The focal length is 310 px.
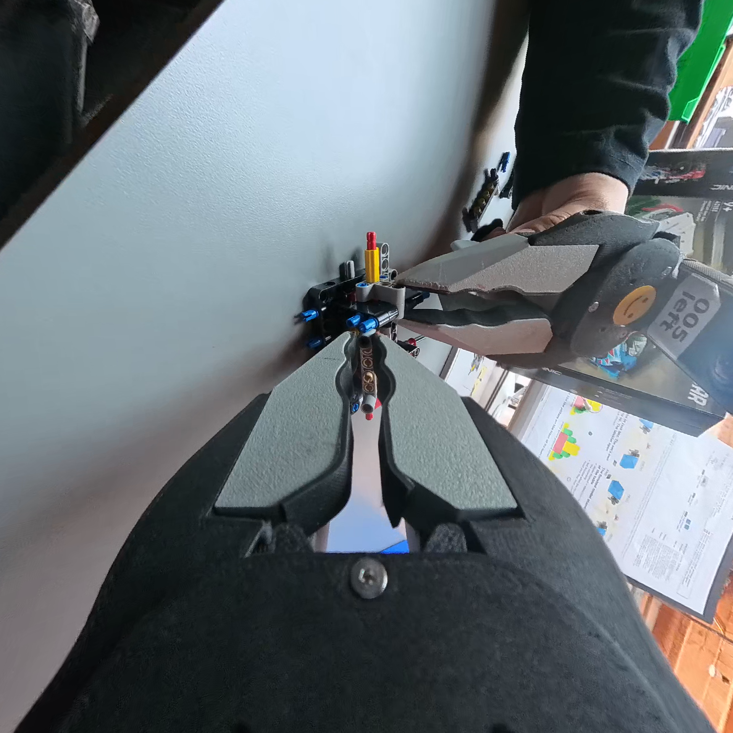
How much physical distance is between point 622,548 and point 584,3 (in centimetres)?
68.1

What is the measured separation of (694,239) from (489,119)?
0.484 metres

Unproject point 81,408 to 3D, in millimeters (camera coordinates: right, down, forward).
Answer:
(-94, 14, 101)

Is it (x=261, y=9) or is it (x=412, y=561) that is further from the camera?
(x=261, y=9)

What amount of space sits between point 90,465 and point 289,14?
17.3 centimetres

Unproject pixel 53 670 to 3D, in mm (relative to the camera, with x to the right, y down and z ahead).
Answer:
(-127, 123, 124)

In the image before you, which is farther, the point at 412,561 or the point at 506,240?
the point at 506,240

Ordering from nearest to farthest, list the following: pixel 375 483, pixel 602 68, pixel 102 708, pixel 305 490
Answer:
pixel 102 708 → pixel 305 490 → pixel 602 68 → pixel 375 483

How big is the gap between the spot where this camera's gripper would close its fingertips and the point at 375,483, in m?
0.204

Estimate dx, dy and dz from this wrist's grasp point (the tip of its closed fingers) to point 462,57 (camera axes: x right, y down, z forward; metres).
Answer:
(0.058, -0.170, 0.030)

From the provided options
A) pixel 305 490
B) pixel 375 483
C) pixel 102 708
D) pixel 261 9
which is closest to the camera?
pixel 102 708

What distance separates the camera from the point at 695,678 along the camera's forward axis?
4.078 meters

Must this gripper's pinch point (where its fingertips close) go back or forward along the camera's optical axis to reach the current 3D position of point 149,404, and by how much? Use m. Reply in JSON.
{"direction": "back", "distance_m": 0.035}

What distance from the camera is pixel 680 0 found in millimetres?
174

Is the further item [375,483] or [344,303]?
[375,483]

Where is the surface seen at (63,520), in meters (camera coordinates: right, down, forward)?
(-0.107, 0.054, 0.108)

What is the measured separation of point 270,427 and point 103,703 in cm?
5.3

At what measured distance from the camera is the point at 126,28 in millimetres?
110

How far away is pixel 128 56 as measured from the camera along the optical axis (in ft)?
0.338

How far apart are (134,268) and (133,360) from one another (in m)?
0.032

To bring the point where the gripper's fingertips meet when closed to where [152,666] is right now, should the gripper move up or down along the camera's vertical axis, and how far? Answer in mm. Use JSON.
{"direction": "down", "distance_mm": 54}

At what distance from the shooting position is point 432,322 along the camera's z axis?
0.531 ft

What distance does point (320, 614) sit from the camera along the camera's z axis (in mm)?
46

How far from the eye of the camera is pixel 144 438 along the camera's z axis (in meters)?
0.120

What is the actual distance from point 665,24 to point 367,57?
7.30 inches

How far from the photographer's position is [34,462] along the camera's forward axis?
0.097 meters

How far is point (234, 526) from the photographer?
61mm
